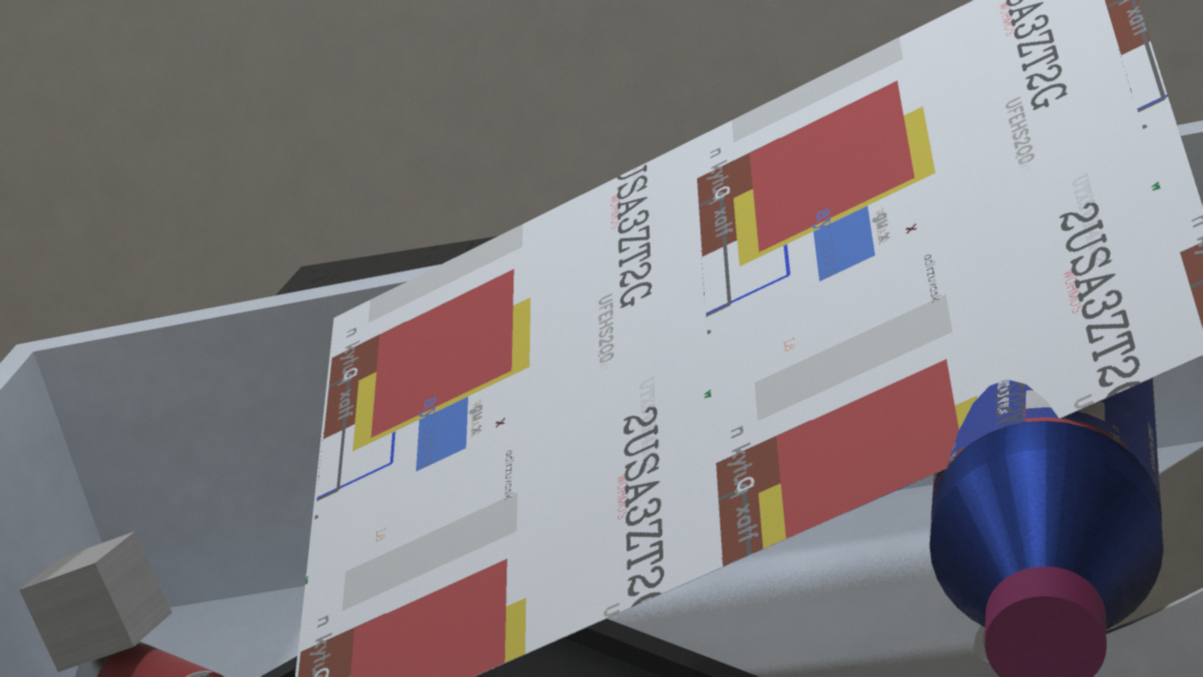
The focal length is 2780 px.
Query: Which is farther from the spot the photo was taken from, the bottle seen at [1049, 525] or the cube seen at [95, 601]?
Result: The cube.
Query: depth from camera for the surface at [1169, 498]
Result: 0.875 m.
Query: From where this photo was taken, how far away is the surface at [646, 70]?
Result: 3.431 m.
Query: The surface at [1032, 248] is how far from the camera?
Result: 0.785 m.
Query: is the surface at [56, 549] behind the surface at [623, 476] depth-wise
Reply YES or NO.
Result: YES.
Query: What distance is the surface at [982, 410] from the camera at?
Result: 0.744 m.
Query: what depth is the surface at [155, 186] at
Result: 3.681 m.
